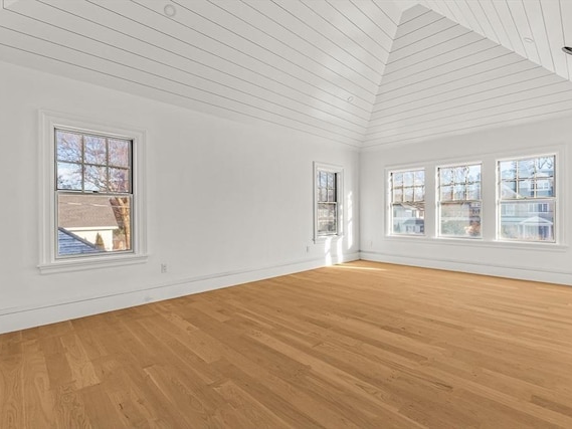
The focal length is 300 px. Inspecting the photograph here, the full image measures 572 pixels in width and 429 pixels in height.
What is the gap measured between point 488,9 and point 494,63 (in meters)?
1.68

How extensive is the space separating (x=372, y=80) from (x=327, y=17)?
1617 millimetres

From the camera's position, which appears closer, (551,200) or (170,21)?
(170,21)

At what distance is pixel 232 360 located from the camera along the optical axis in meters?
2.29

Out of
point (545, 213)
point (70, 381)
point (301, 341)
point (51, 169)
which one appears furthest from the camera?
point (545, 213)

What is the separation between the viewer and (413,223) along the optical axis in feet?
20.7

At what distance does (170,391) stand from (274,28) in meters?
3.63

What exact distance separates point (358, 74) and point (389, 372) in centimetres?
415

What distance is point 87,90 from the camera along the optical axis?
3.39 meters

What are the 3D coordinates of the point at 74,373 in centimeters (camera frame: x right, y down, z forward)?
(-147, 111, 215)

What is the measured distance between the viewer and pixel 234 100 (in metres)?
4.32

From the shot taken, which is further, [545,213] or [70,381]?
[545,213]

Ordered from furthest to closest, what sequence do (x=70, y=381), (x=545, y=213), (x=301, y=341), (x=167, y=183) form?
(x=545, y=213) → (x=167, y=183) → (x=301, y=341) → (x=70, y=381)

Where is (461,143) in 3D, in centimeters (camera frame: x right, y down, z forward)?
(327, -132, 552)

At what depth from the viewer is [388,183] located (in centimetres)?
661

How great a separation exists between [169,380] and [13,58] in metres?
3.27

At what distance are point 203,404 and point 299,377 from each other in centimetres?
63

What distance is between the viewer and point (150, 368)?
7.18 ft

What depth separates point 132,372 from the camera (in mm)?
2137

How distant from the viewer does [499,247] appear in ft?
16.7

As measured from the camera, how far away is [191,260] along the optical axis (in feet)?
13.9

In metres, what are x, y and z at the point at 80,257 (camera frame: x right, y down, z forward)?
(-2.25, 0.47, 3.37)

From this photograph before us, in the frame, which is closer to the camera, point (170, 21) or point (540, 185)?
point (170, 21)
